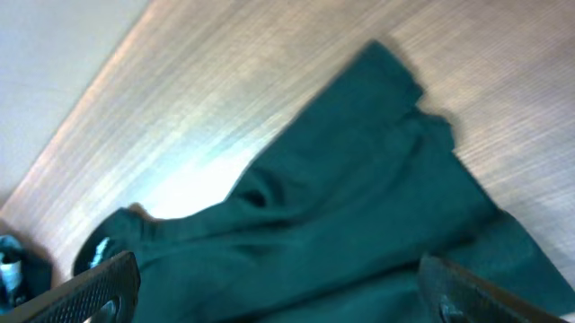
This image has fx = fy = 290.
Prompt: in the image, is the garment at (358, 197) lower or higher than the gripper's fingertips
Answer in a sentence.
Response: The garment at (358, 197) is higher in the image.

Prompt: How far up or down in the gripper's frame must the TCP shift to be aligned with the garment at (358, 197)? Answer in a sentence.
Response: Shift 0.073 m down.

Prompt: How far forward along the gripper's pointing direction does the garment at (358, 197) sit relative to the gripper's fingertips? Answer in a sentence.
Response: The garment at (358, 197) is 0.162 m ahead.

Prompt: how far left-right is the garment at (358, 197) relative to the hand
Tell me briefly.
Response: About 0.067 m to the right.

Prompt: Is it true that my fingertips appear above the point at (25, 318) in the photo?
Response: Yes.

